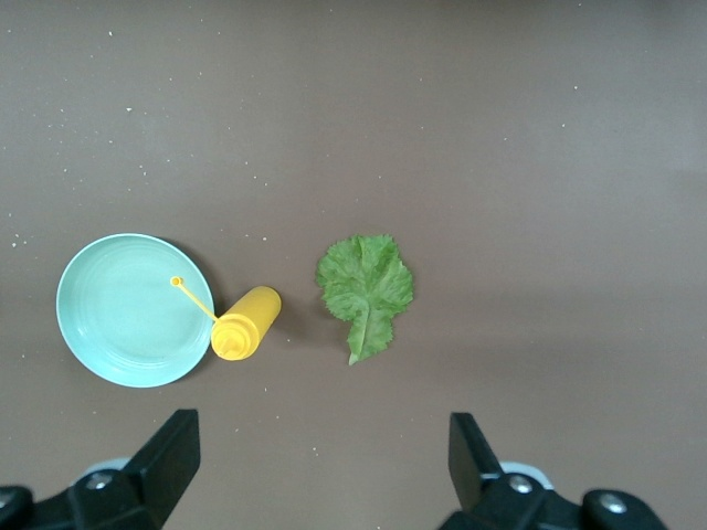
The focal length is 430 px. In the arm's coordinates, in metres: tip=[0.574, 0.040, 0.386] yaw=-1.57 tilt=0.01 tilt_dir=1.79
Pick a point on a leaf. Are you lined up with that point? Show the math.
Leaf: at (365, 278)
Spot straight below the gripper: (348, 278)
Gap right in the picture: about 0.021 m
Gap up in the picture: about 0.000 m
Picture right, in the arm's axes = (cos(yaw), sin(yaw)) = (cos(-1.57), sin(-1.57)) = (0.001, -1.000)
Picture up, in the arm's axes = (-sin(yaw), cos(yaw)) = (1.000, 0.001)
Move = gap right * picture right + gap up * picture up = 0.021 * (0.001, -1.000) + 0.000 * (1.000, 0.001) = (0.000, -0.021) m
Target = tip + move = (0.574, 0.040) + (0.000, -0.021) = (0.574, 0.019) m
Distance to move = sqrt(0.000^2 + (-0.021)^2) = 0.021 m
Lined up (within 0.02 m)? 0.021 >= 0.02, so no
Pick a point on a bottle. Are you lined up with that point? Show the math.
Bottle: at (239, 330)
Spot straight below the gripper: (348, 278)
Gap right in the picture: about -0.101 m
Gap up in the picture: about -0.028 m
Picture right, in the arm's axes = (cos(yaw), sin(yaw)) = (cos(-1.57), sin(-1.57)) = (0.001, -1.000)
Picture up, in the arm's axes = (-sin(yaw), cos(yaw)) = (1.000, 0.001)
Move = gap right * picture right + gap up * picture up = -0.101 * (0.001, -1.000) + (-0.028) * (1.000, 0.001) = (-0.028, 0.101) m
Target = tip + move = (0.574, 0.040) + (-0.028, 0.101) = (0.546, 0.141) m
Distance to move = sqrt((-0.028)^2 + 0.101^2) = 0.105 m
Lined up (within 0.02 m)? 0.105 >= 0.02, so no
